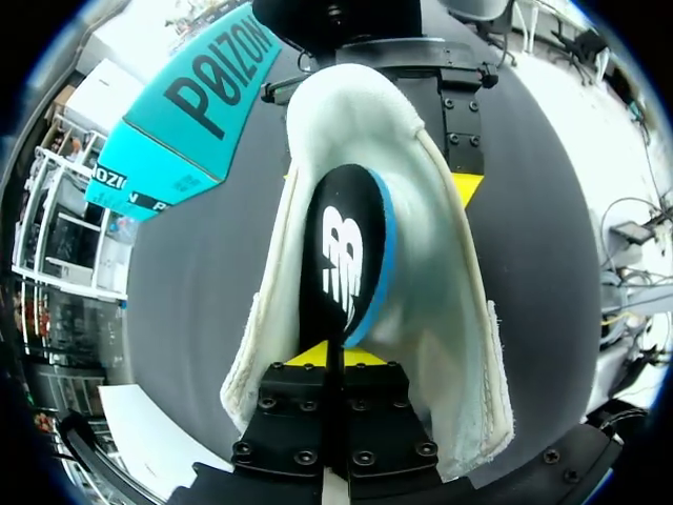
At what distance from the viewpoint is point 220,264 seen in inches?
8.24

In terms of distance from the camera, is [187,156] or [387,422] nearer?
[387,422]

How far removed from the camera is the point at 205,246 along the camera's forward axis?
0.224 meters

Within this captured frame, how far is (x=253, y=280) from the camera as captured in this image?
0.190 m

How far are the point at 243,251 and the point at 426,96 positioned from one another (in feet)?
0.816

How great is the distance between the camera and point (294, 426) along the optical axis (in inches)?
2.19

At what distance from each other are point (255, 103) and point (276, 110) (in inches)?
2.69

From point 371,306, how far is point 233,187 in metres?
0.215

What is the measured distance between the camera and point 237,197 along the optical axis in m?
0.222

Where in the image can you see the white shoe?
(452,315)

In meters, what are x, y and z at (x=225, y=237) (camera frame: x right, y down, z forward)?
(-0.118, -0.022, 0.215)

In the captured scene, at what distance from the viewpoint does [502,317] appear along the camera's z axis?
0.389 feet

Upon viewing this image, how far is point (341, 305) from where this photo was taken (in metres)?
0.105

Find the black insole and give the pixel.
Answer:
(343, 254)

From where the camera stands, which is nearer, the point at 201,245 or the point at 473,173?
the point at 473,173

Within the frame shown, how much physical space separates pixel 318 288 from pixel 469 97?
137 millimetres

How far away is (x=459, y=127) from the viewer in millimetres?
92

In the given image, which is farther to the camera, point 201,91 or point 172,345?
point 172,345

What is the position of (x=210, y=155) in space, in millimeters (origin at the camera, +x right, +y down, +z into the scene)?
(-148, -121, 210)
